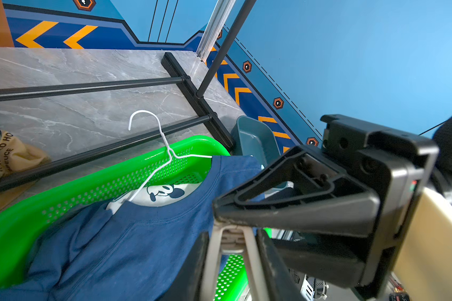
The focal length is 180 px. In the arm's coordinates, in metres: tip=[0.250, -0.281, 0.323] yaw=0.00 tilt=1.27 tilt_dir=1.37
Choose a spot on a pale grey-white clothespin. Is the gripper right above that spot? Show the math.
Pale grey-white clothespin: pixel (230, 247)
Spot straight below the gripper: (234, 239)
Error right in the picture ≈ -0.001 m
Error up in the picture ≈ -0.003 m
Picture right, in the arm's axes = (cos(yaw), sin(yaw)) = (cos(0.00), sin(0.00)) = (1.000, 0.000)
Picture up, in the arm's axes = (-sin(yaw), cos(yaw)) = (0.000, 1.000)
Move = error right · picture right + error up · picture up = -0.001 · (1.000, 0.000) + (-0.003) · (0.000, 1.000) = (-0.001, -0.003) m
New position = tip + move = (0.250, -0.281) + (-0.001, -0.003) = (0.249, -0.284) m
Distance to move = √((-0.001)² + (-0.003)²) = 0.003 m
Lined up (within 0.02 m)? 0.003 < 0.02, so yes
